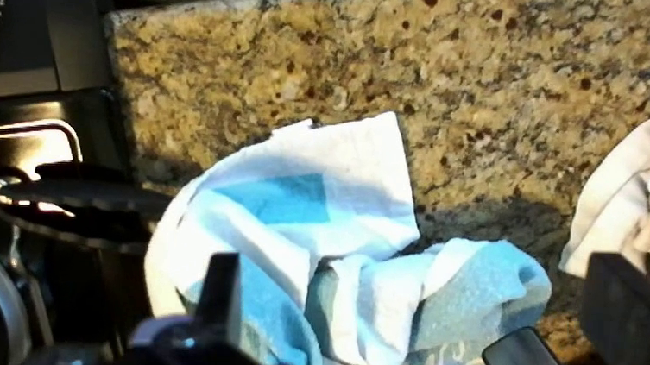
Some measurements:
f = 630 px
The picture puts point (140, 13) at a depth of 37 centimetres.
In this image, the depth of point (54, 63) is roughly 36 centimetres.
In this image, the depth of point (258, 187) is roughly 37 centimetres.
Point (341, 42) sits 38 centimetres from the camera.
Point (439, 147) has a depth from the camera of 40 centimetres.
